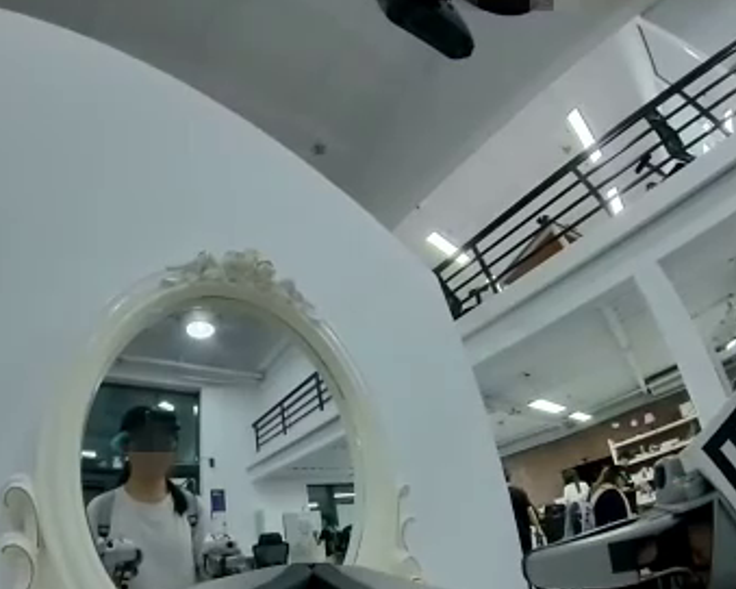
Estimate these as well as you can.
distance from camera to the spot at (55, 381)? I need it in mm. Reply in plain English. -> Roughly 279 mm.
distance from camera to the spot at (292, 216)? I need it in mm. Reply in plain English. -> Roughly 932 mm.
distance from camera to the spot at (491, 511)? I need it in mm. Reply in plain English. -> Roughly 733 mm.
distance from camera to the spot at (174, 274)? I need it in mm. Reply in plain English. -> Roughly 486 mm.
